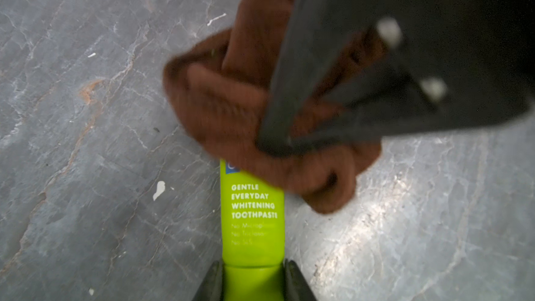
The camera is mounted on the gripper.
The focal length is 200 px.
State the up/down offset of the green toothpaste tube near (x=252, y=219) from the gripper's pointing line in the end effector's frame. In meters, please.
About 0.024 m up.
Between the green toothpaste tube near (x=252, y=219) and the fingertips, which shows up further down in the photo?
In the photo, the fingertips appear further down.
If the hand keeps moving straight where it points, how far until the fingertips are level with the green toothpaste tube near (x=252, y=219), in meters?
I'd say 0.005 m.
